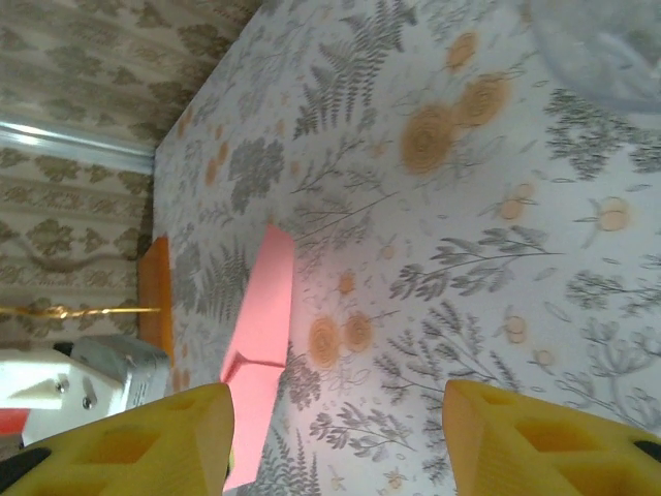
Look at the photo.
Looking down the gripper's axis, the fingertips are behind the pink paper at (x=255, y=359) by 173 mm.
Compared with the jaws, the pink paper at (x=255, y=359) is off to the left.
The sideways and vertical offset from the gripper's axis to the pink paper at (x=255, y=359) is 59 mm to the left and 135 mm down.
